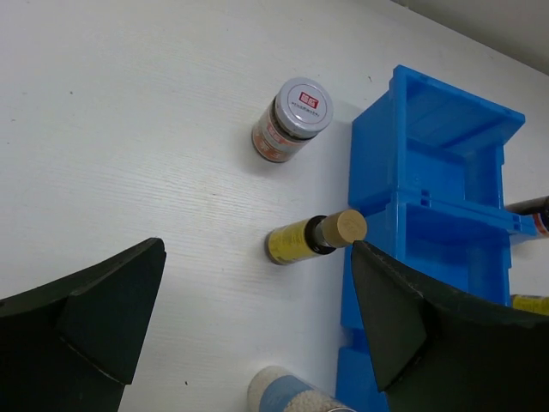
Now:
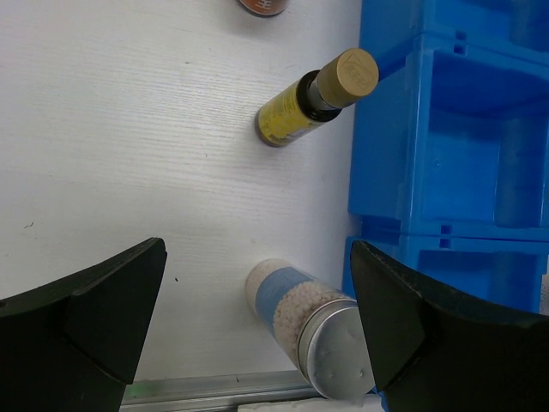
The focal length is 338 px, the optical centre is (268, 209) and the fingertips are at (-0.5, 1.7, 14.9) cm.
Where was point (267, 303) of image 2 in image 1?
[272, 410]
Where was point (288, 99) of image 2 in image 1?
[297, 234]
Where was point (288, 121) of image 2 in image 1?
[295, 250]
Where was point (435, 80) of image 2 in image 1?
[409, 219]
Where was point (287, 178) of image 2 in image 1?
[289, 292]
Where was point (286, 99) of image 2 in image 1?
[295, 234]
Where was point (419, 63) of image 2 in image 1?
[396, 211]
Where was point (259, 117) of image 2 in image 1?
[269, 240]
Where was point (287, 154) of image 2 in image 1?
[290, 271]
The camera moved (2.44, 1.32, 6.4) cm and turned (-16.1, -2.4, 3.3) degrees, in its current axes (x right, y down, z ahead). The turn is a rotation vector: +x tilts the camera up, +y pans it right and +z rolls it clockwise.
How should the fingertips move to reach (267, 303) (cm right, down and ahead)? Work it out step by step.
In image 1: (272, 410)
Lens distortion: small
Without the rotation = (272, 410) rotated by (16.1, 2.4, -3.3) degrees = (293, 297)
Disparity in x = 293 - 267 = 26 px
Pixels from centre = 293 - 268 = 25 px
Depth = (focal length × move right - pixels from centre × move ahead) / disparity = (338 × 2.44 - 25 × 6.4) / 26 = (824.72 - 160) / 26 = 664.72 / 26 = 25.6 cm
Right of the camera = (x - centre x) × depth / focal length = (267 - 268) × 25.6 / 338 = -0.1 cm
Down from the camera = (y - centre y) × depth / focal length = (303 - 209) × 25.6 / 338 = 7.1 cm
Offset = (right, down, depth) - fingertips = (-0.1, 7.1, 25.6) - (-0.5, 1.7, 14.9) = (0.4, 5.4, 10.7) cm
Between the fingers? no
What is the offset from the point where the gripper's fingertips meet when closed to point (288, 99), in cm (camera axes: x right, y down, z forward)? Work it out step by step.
In image 1: (297, 234)
Lens distortion: small
Without the rotation = (297, 234) rotated by (16.1, 2.4, -3.3) degrees = (311, 136)
Disparity in y = 136 - 99 = 37 px
Pixels from centre = 136 - 209 = -73 px
Depth = (focal length × move down - pixels from centre × move ahead) / disparity = (338 × 1.32 - (-73) × 6.4) / 37 = (446.16 - (-467.2)) / 37 = 913.36 / 37 = 24.7 cm
Right of the camera = (x - centre x) × depth / focal length = (288 - 268) × 24.7 / 338 = 1.5 cm
Down from the camera = (y - centre y) × depth / focal length = (99 - 209) × 24.7 / 338 = -8.0 cm
Offset = (right, down, depth) - fingertips = (1.5, -8.0, 24.7) - (-0.5, 1.7, 14.9) = (2.0, -9.7, 9.8) cm
Between the fingers? no
